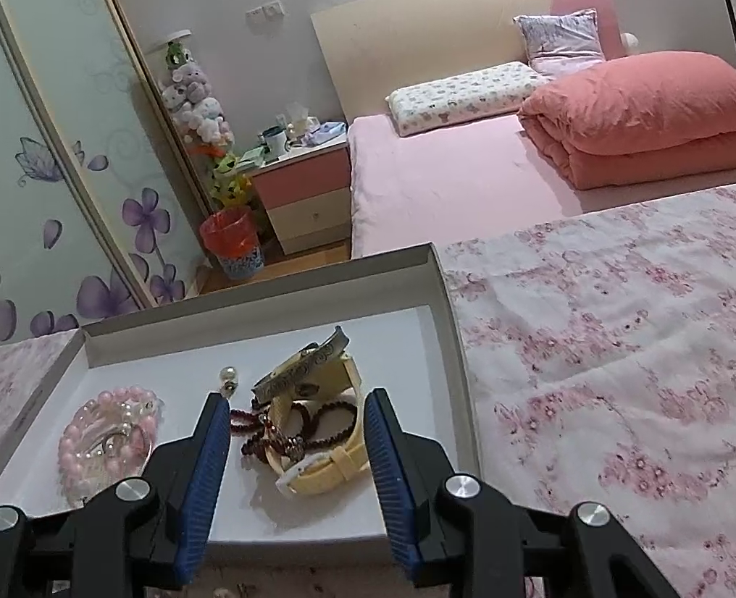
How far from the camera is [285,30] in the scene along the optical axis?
1.81m

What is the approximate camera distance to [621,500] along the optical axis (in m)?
0.16

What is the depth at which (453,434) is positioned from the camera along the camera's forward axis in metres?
0.22

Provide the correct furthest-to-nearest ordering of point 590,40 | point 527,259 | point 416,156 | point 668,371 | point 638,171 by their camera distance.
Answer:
1. point 590,40
2. point 416,156
3. point 638,171
4. point 527,259
5. point 668,371

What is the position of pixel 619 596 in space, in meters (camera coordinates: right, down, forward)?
(0.046, 0.051, 0.056)

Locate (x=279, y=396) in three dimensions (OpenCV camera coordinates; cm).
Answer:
(-4.7, 5.2, 23.3)

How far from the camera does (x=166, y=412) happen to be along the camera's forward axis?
0.936ft

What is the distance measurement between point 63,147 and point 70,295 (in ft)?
1.78

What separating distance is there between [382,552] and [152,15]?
241.7 centimetres

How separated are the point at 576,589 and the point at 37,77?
70.30 inches

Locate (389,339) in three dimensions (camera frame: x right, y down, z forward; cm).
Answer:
(1.4, 2.7, 29.2)

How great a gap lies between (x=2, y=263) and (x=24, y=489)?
3.628ft

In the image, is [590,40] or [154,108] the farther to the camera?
[154,108]

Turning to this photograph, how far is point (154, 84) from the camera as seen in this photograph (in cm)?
189.2

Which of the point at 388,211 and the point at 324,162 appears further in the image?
the point at 324,162

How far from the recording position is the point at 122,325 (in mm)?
356

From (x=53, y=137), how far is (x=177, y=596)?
1.61 meters

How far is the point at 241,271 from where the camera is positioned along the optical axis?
2018 mm

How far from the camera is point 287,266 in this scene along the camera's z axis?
201.0cm

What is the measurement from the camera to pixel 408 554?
69 millimetres

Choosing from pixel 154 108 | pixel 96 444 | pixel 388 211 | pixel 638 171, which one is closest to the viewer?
pixel 96 444

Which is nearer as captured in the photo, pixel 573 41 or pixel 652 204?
pixel 652 204

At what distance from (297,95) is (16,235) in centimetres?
145.0
